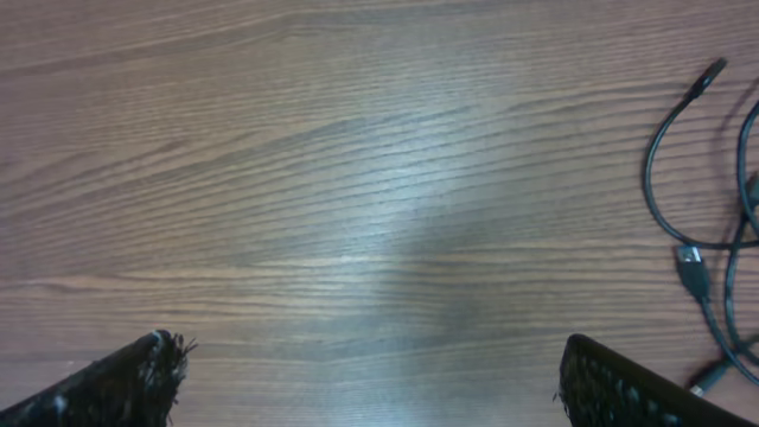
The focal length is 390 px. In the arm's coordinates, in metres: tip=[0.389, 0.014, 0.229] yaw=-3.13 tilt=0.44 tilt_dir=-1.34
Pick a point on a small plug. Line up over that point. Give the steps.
Small plug: at (691, 267)
Spot straight below the gripper: (405, 251)
Error right in the image ≈ 0.222 m
Error up in the image ≈ -0.009 m
Image right, in the arm's axes = (cos(yaw), sin(yaw)) = (cos(-3.13), sin(-3.13)) = (-1.000, -0.012)
Image up, in the arm's axes = (-sin(yaw), cos(yaw)) = (0.012, -1.000)
Move = error right × image right + error up × image up = 0.222 × (-1.000, -0.012) + (-0.009) × (0.012, -1.000) = (-0.222, 0.006) m
New position = tip + move = (0.389, 0.014) + (-0.222, 0.006) = (0.167, 0.020) m
Length of the move = √((-0.222)² + 0.006²) = 0.222 m
Already lined up (within 0.02 m)? 0.222 ≥ 0.02, so no
